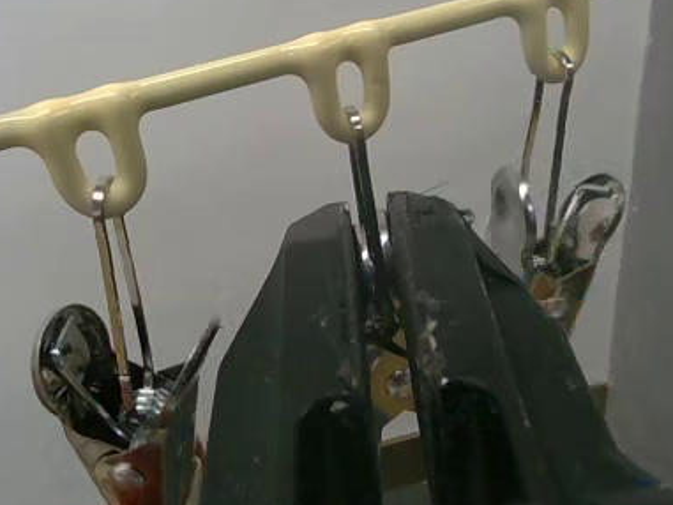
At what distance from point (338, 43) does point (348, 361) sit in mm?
66

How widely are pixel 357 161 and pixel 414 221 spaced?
0.038 metres

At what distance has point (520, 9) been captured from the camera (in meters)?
0.134

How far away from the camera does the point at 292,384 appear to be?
0.226ft

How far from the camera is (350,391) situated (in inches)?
2.68

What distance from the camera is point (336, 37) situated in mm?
119

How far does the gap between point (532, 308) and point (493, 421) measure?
0.017 meters

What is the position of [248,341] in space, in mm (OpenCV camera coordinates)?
(-9, 9, 76)

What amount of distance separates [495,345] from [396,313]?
0.085 feet

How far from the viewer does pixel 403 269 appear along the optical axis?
81mm

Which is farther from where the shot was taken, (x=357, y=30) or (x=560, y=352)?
(x=357, y=30)

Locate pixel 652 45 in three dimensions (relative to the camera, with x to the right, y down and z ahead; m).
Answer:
(0.362, -0.236, 0.783)

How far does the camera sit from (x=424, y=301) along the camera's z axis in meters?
0.075

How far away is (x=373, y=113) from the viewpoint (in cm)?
12.5

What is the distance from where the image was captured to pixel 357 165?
4.98 inches
